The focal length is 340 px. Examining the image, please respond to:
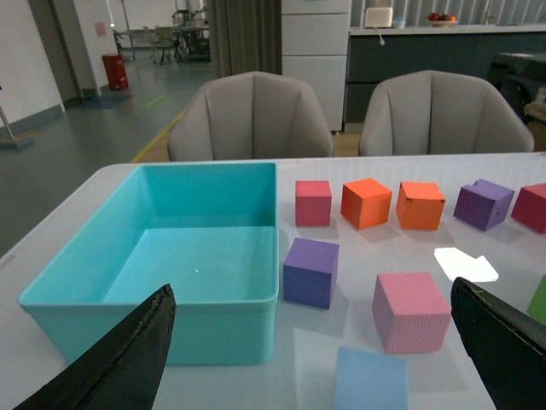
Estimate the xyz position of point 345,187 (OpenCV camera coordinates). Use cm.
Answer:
(12.2, -3.8, 57.3)

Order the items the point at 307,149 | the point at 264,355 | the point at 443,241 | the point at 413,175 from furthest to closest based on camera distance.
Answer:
the point at 307,149 → the point at 413,175 → the point at 443,241 → the point at 264,355

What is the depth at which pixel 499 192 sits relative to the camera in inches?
21.33

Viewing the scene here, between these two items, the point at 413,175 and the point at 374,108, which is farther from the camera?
the point at 374,108

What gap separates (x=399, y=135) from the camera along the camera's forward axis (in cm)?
101.4

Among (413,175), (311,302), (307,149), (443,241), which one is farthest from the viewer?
(307,149)

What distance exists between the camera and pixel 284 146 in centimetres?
102.2

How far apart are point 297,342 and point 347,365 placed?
0.346 feet

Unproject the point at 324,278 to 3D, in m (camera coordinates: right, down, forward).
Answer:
(0.059, 0.078, 0.389)

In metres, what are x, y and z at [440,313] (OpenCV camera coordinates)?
(0.163, 0.100, 0.328)

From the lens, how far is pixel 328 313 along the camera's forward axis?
41.4cm

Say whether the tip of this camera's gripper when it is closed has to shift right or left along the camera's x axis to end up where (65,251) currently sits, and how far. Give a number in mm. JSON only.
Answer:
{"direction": "left", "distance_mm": 234}

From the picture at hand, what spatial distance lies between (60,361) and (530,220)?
0.697 metres

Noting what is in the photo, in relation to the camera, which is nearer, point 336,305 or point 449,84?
point 336,305

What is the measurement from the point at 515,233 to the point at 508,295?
16.5 centimetres

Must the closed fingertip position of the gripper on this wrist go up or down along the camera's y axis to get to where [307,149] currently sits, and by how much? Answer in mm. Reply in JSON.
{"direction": "up", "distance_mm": 192}

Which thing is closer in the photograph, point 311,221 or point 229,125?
point 311,221

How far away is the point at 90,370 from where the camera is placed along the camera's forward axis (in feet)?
0.219

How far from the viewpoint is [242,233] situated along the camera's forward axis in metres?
0.561

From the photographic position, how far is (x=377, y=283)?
15.04 inches

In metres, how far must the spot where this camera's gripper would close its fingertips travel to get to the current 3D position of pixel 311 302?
0.331

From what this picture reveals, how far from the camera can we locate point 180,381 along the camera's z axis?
344 mm

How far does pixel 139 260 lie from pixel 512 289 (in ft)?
1.705

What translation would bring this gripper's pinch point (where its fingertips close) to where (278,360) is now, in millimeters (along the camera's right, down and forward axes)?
(-3, 139, 259)

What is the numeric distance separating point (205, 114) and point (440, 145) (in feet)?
2.359

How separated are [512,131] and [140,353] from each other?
1123mm

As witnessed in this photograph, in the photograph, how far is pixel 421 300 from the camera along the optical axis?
34.3 centimetres
